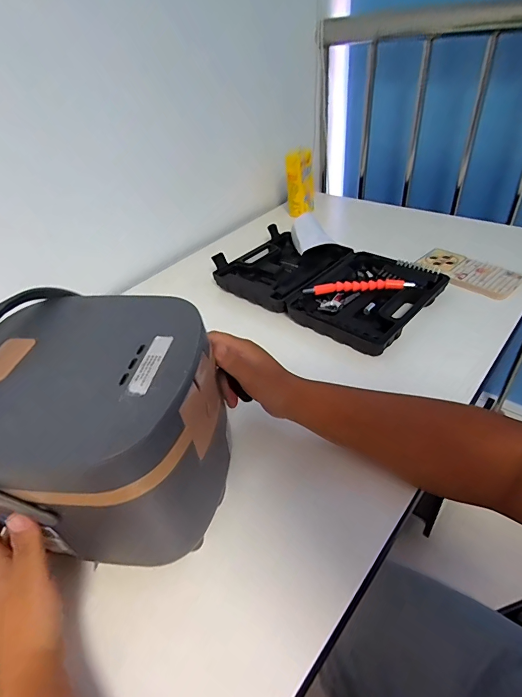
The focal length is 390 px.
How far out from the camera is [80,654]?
30.5cm

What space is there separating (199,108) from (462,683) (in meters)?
1.232

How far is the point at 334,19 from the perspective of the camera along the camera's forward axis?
0.997 metres

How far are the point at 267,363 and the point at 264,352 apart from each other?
0.057 ft

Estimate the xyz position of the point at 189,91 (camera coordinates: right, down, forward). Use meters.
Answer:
(-0.188, -0.674, 1.022)

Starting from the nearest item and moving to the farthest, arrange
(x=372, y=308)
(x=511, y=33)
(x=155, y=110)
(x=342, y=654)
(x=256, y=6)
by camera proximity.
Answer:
(x=342, y=654) → (x=372, y=308) → (x=511, y=33) → (x=256, y=6) → (x=155, y=110)

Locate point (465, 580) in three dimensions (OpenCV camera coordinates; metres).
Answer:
(0.515, 0.582, 0.981)

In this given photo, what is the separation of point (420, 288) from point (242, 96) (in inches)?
29.31

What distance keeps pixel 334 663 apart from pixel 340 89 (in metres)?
1.290

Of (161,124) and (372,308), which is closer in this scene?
(372,308)

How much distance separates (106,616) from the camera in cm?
33.6

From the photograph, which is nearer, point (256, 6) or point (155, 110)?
point (256, 6)

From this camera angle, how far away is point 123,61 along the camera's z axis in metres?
1.024

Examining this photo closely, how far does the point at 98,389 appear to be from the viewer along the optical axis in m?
0.271

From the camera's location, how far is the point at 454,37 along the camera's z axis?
2.743ft

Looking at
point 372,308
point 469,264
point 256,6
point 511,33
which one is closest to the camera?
point 372,308

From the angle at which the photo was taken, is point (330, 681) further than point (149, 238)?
No

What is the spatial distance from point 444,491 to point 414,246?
2.733 feet

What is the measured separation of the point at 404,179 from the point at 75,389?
1088mm

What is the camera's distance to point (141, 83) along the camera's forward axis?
3.380 feet

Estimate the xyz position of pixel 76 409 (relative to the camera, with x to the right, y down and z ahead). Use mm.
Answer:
(-122, 40, 259)

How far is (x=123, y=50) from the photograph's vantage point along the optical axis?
1.024 meters

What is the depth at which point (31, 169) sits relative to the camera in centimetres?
80.7
